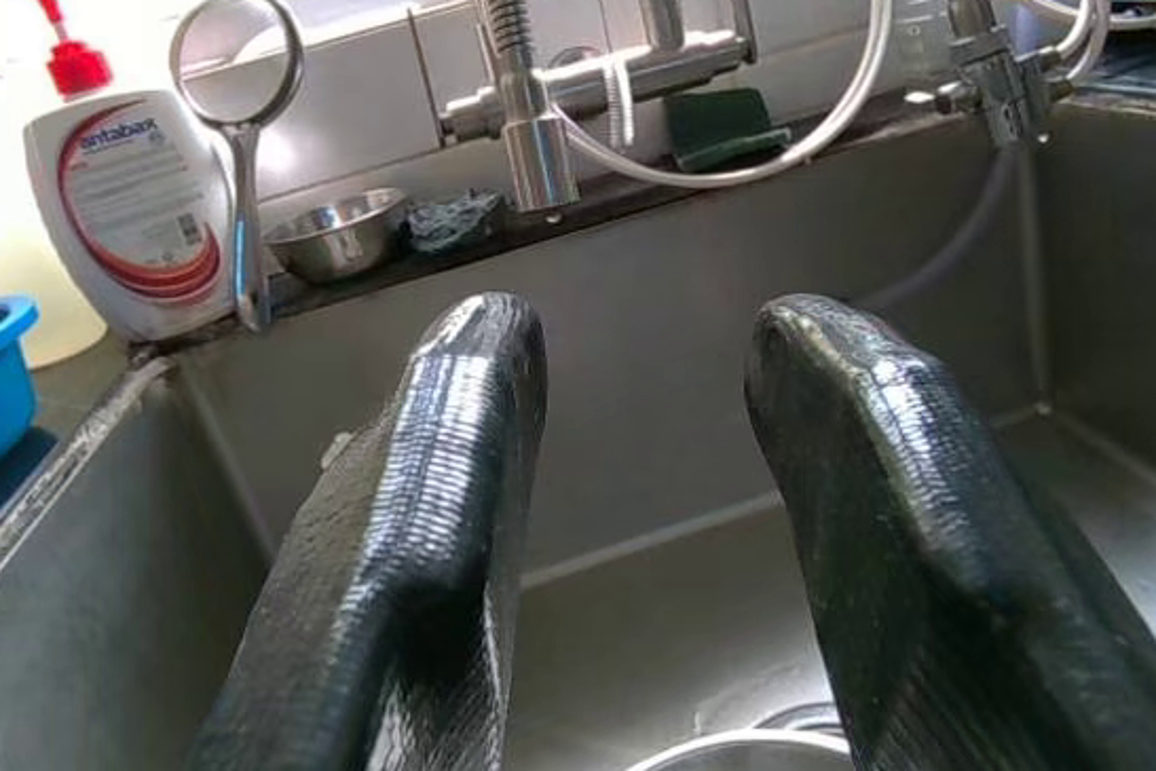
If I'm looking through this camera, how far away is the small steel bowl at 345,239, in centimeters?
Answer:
46.4
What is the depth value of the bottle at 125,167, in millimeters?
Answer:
438
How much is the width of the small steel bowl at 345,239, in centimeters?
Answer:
7.3
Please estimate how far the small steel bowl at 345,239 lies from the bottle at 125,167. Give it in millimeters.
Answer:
117
